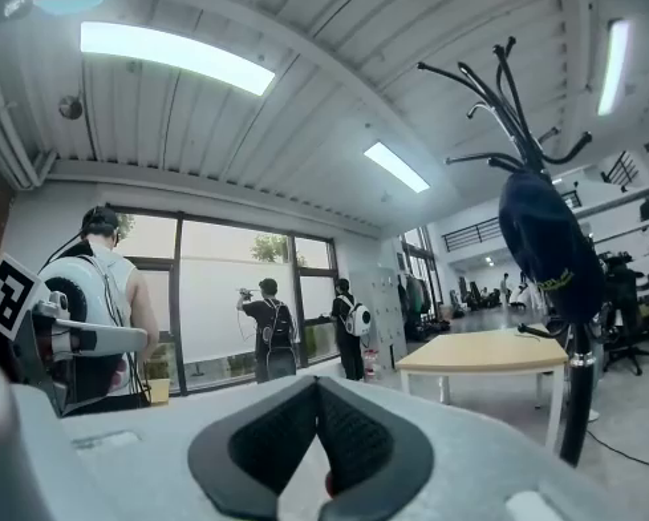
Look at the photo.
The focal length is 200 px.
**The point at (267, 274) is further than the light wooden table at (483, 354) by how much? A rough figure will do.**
1.8 meters

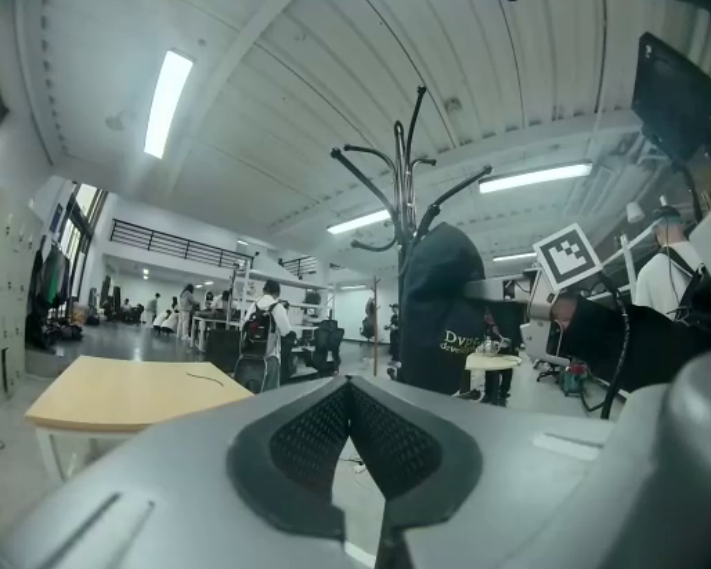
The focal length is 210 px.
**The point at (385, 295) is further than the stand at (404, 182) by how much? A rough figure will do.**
5.5 meters

